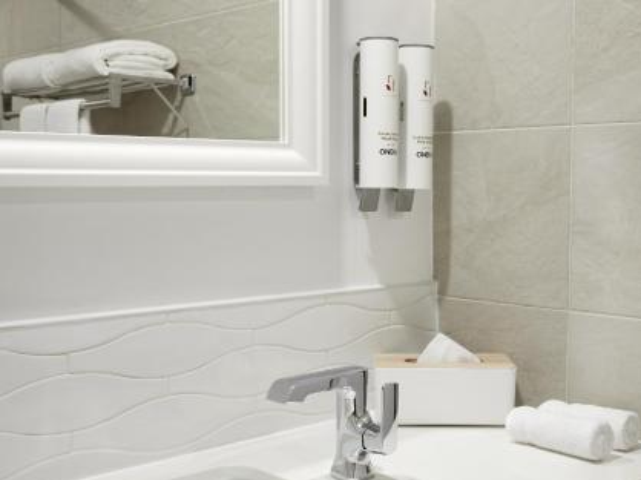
1. Can you tell me whether the wall-mounted dispenser at <376, 118> or the folded white towel at <560, 433> is the bigger object?
The wall-mounted dispenser.
2. Can you tell whether the wall-mounted dispenser at <376, 118> is broader than 0.048m? (Y/N)
Y.
3. the depth at the white tissue box holder? Roughly is fine.
2.0m.
